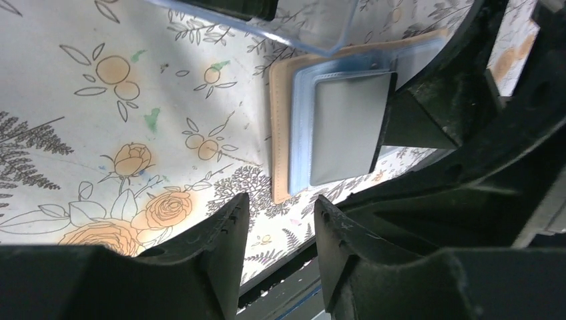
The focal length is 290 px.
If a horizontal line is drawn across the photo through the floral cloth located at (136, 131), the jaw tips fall below it.
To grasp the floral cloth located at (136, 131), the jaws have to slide left.
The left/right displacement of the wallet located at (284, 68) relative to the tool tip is 0.002 m to the right.
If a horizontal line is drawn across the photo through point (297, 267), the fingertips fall above it.
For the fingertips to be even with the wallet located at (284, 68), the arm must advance 0.065 m.
